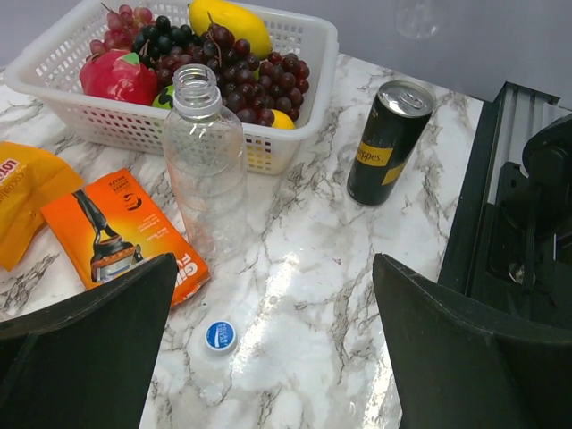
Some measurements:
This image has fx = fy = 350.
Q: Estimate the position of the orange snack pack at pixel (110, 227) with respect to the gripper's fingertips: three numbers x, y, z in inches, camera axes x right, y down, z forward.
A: [-7.2, -0.4, 8.6]
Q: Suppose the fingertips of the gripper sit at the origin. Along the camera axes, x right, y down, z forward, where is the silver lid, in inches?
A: [4.7, -5.3, 7.2]
